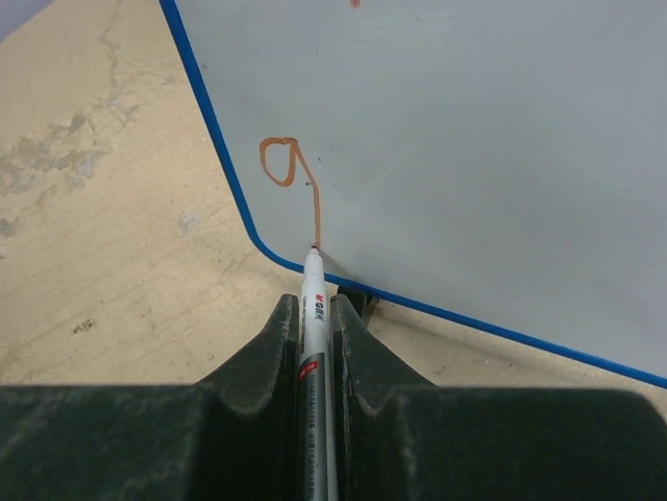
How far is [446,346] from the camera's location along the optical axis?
21.4 cm

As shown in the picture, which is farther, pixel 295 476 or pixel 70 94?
pixel 70 94

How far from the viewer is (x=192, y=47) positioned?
0.14 m

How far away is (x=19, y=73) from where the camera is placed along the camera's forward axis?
0.40 m

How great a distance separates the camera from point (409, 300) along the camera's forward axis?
0.21 metres

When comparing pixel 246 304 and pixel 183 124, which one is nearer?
pixel 246 304

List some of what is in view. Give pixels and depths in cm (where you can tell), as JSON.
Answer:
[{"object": "new letter", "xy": [288, 168]}, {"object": "whiteboard", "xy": [517, 157]}, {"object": "white marker", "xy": [314, 313], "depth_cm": 14.3}]

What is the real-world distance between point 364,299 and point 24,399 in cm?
19.3

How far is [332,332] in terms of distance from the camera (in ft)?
0.43

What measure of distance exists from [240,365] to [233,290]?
155mm

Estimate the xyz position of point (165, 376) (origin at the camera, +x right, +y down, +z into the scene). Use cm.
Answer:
(-9.1, 6.8, 24.0)

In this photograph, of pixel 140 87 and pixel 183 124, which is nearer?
pixel 183 124

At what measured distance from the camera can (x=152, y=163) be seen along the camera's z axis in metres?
0.31

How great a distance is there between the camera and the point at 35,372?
0.856 feet

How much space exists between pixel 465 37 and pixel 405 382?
0.09 meters

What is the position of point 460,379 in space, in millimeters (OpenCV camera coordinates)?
(57, 58, 205)

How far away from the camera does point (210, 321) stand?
0.813 ft

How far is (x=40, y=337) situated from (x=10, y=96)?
0.817 feet
